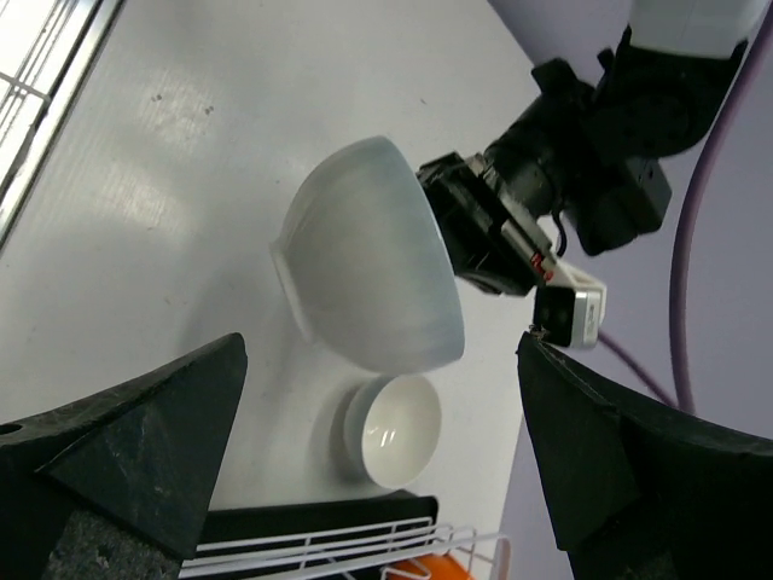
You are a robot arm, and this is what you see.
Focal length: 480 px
sideways move to the white bowl seen at column 393, row 422: 0.1cm right
the dish rack seen at column 358, row 552 range from camera: 44.1cm
the dish rack seen at column 358, row 552 side relative to gripper (left/right): left
estimated depth of the white bowl seen at column 393, row 422: 53.3cm
